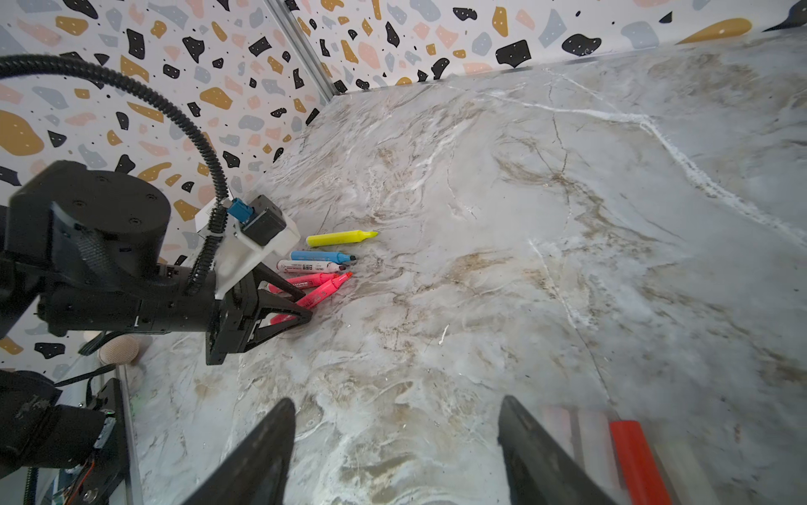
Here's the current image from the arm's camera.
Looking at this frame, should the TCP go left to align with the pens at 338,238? yes
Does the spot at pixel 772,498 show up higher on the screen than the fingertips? No.
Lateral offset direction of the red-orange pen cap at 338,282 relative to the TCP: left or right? Looks like left.
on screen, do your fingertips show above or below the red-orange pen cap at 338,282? The fingertips appear below the red-orange pen cap at 338,282 in the frame.
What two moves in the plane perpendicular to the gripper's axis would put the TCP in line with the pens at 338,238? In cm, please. To center the pens at 338,238 on the tool axis, the gripper moves 8 cm to the left and 7 cm down.
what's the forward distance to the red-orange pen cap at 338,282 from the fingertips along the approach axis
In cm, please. Roughly 23 cm ahead of the tips.
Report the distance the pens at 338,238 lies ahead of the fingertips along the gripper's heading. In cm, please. Estimated 29 cm.
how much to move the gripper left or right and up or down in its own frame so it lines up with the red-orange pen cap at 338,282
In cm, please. Go 8 cm to the left and 10 cm down.
